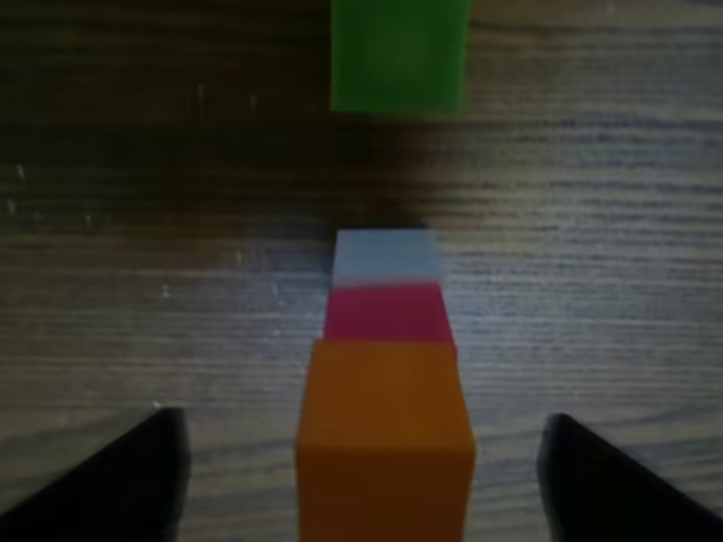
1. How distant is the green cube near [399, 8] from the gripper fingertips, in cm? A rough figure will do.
8 centimeters
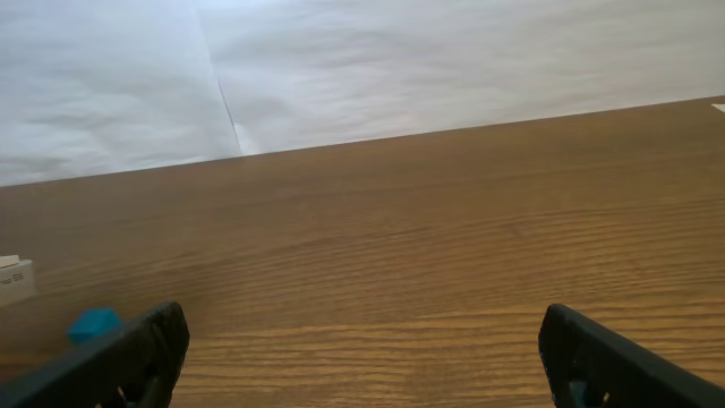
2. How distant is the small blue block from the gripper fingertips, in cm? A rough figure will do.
33 centimeters
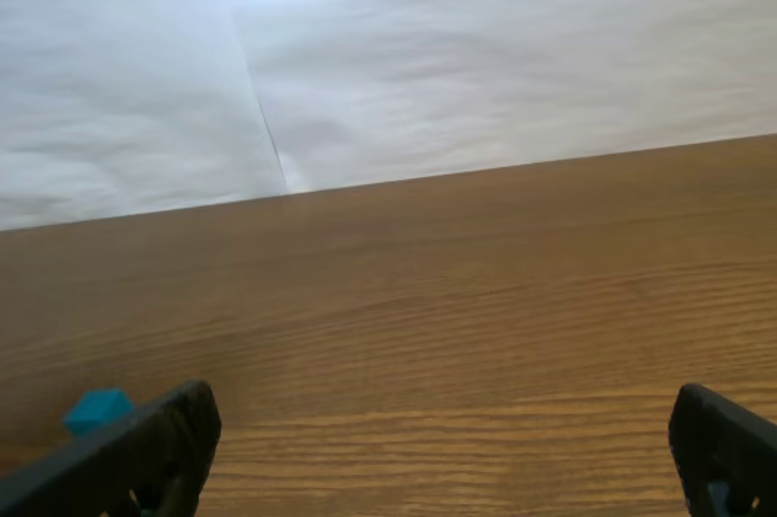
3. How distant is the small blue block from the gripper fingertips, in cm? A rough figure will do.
33 centimeters
